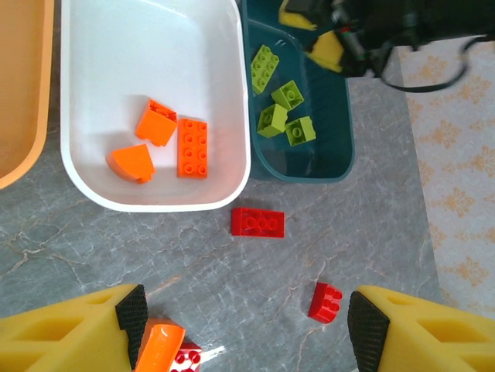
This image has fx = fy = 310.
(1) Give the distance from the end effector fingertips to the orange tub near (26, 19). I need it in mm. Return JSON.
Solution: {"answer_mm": 314}
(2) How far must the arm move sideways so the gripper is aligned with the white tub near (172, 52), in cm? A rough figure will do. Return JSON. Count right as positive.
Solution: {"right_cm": -9}
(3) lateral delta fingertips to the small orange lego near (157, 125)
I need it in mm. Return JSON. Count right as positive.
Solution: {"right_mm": -89}
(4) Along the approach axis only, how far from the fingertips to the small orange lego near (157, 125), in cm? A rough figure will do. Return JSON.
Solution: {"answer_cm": 22}
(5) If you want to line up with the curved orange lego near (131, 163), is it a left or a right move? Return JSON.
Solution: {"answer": "left"}
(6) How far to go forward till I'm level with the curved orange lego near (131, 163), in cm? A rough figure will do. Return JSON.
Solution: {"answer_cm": 18}
